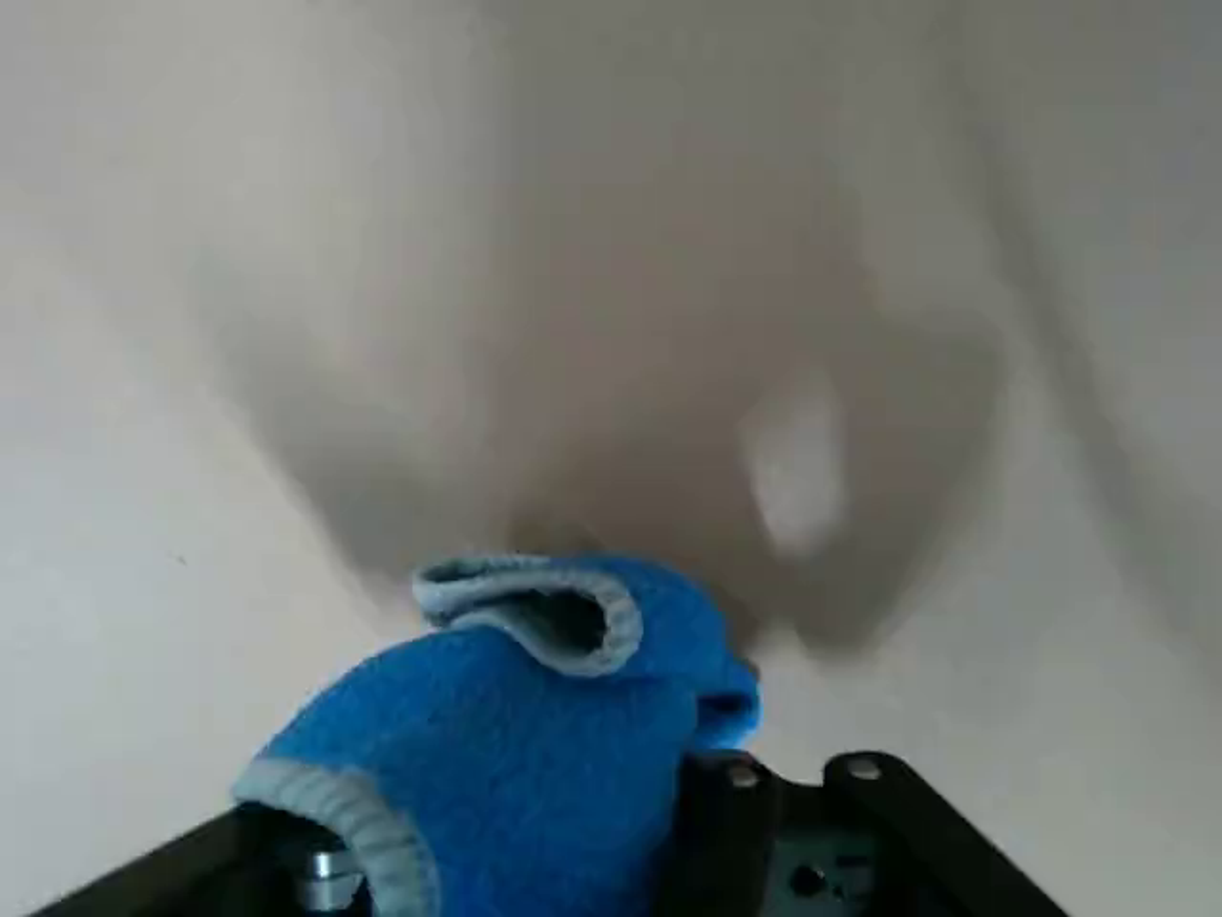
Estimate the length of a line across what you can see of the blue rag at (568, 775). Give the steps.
Actual size ≈ 4.6 cm
Endpoints: (407, 644), (659, 849)
Size in pixels = √((659 − 407)² + (849 − 644)²) = 325 px
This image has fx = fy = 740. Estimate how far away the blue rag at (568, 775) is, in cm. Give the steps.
Depth = focal length × actual size ÷ size in pixels = 740 × 4.6 ÷ 325 = 10.5 cm
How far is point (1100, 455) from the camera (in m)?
0.126
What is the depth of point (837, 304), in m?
0.121
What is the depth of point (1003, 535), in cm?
13.5
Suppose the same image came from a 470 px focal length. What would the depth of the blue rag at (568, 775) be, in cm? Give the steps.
Depth = focal length × actual size ÷ size in pixels = 470 × 4.6 ÷ 325 = 6.7 cm
